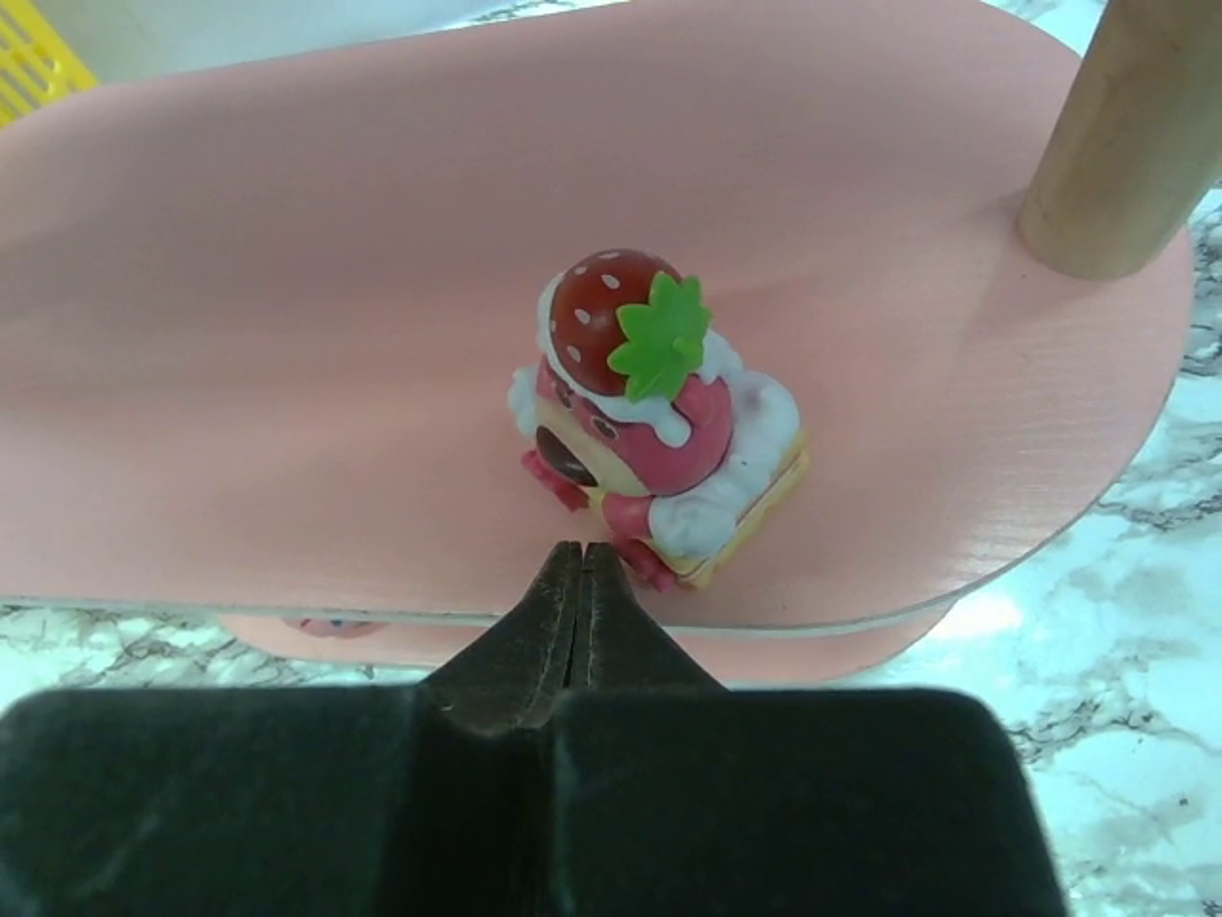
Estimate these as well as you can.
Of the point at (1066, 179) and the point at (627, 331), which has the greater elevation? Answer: The point at (627, 331)
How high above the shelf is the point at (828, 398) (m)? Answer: 0.000m
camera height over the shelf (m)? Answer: 0.156m
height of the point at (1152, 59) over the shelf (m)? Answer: 0.054m
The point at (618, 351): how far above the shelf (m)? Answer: 0.062m
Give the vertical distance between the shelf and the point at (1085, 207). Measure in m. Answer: 0.022m
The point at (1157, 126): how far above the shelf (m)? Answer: 0.043m
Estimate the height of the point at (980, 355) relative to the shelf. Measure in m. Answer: 0.000m
